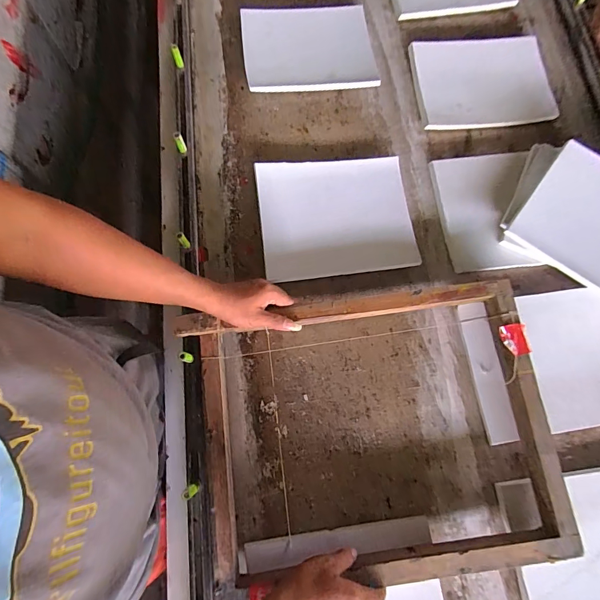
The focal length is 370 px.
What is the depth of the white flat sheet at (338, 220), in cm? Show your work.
Endpoints: (260, 224), (408, 208)
True size ~ 27.2 cm
Size in pixels = sqrt((408 - 260)**2 + (224 - 208)**2) = 149 px
Depth = focal length * true size / size in pixels = 370 * 27.2 / 149 = 67.5 cm
